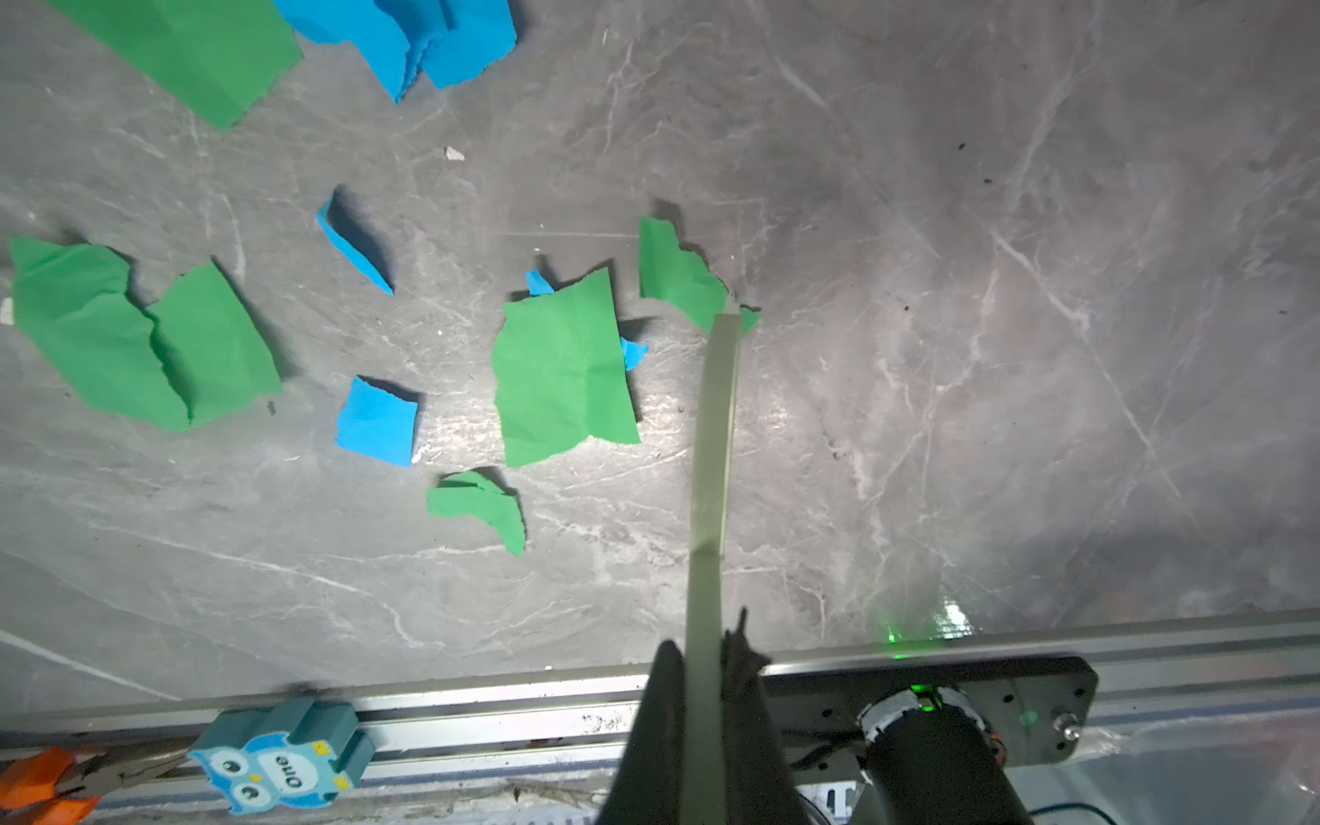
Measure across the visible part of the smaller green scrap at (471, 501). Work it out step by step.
Physical size ≈ 4.0 cm
Endpoints: (438, 486), (524, 527)
Size in the image = √((524 − 438)² + (527 − 486)²) = 95 px
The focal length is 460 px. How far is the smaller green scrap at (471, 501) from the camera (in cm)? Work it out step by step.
Depth = focal length × physical size ÷ size in the image = 460 × 4.0 ÷ 95 = 19.4 cm
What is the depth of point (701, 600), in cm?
10.2
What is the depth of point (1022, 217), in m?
0.177
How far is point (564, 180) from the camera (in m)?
0.164
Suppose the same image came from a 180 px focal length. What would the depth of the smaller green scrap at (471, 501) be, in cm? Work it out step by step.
Depth = focal length × physical size ÷ size in the image = 180 × 4.0 ÷ 95 = 7.6 cm
